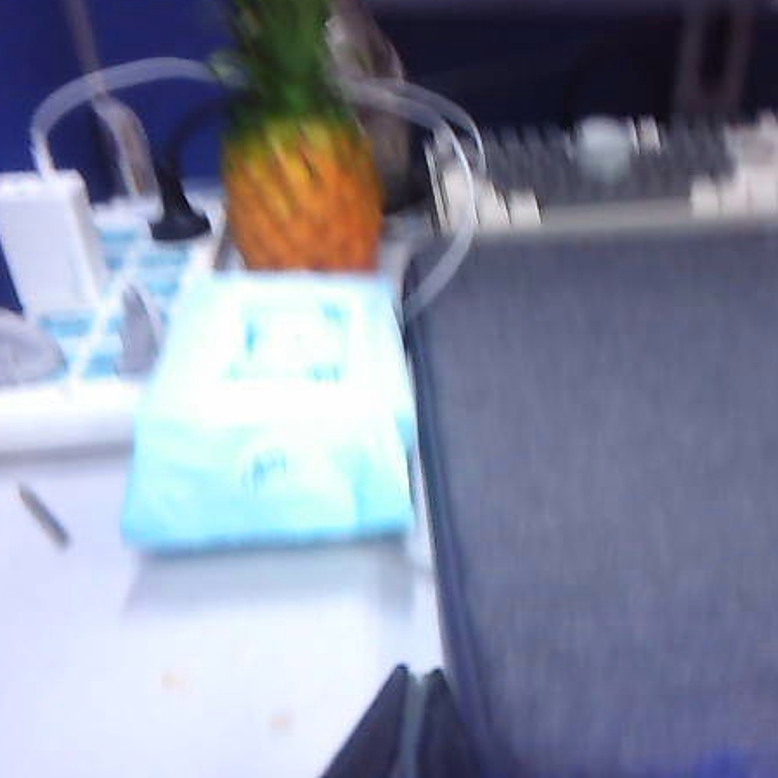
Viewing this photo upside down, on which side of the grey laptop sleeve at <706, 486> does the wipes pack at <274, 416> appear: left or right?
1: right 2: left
1
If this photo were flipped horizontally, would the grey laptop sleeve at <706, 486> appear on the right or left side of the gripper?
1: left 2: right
1
